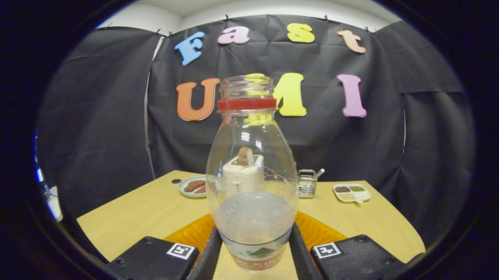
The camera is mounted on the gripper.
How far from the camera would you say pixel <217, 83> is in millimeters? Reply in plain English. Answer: From the lens, pixel <217, 83> is about 885 mm away.
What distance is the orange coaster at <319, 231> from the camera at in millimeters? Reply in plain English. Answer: The depth of the orange coaster at <319, 231> is 84 mm.
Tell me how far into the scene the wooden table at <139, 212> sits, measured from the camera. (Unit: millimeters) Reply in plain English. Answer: In camera coordinates, the wooden table at <139, 212> has a depth of 387 mm.
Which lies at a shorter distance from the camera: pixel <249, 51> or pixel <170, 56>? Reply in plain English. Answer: Comparing pixel <249, 51> and pixel <170, 56>, the smaller distance from the camera belongs to pixel <249, 51>.
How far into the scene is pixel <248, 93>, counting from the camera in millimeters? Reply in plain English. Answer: Relative to the camera, pixel <248, 93> sits at a depth of 81 mm.
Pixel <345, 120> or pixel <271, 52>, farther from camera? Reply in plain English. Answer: Of pixel <345, 120> and pixel <271, 52>, the more remote from the camera is pixel <271, 52>.
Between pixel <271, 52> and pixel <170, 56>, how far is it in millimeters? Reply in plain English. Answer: A straight line from pixel <170, 56> to pixel <271, 52> would be 861 mm long.
